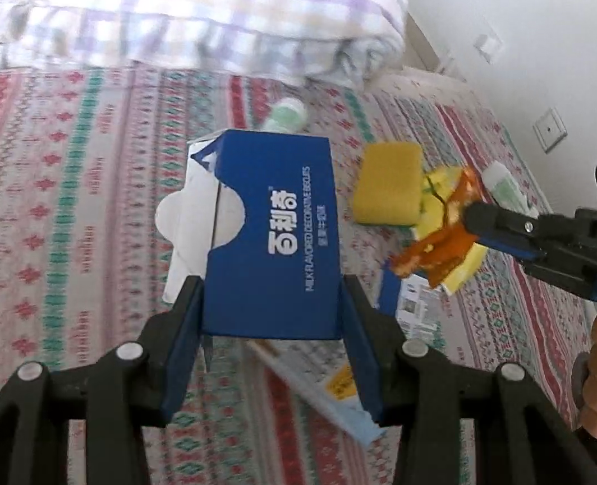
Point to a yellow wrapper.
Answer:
(431, 214)

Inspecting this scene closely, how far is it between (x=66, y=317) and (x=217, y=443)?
0.14 metres

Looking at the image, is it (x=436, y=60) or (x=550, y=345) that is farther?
(x=436, y=60)

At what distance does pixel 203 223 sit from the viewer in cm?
12.8

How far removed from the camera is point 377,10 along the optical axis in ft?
0.93

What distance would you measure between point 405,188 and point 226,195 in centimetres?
20.8

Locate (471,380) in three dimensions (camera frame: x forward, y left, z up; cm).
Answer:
(7.4, -4.4, -3.6)

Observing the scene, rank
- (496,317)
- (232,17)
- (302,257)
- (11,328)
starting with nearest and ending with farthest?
(302,257) < (11,328) < (232,17) < (496,317)

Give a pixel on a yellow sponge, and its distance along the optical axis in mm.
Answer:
[389, 183], 304 mm

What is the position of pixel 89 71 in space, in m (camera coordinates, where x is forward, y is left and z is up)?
(0.293, 0.230, 0.184)

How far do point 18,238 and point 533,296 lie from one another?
0.54 meters

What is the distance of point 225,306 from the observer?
114mm

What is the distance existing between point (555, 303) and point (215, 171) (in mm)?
455

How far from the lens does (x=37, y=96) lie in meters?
0.26

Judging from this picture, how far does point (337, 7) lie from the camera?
283 mm

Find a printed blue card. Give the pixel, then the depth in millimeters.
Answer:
[408, 300], 270 millimeters

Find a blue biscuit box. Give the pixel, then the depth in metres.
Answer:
(274, 233), 0.127 metres

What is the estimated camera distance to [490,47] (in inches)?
34.36

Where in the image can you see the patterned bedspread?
[72,239]

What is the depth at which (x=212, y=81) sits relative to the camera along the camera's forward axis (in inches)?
13.76

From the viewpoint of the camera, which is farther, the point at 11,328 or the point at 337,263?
the point at 11,328

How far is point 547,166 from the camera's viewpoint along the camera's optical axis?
2.301ft
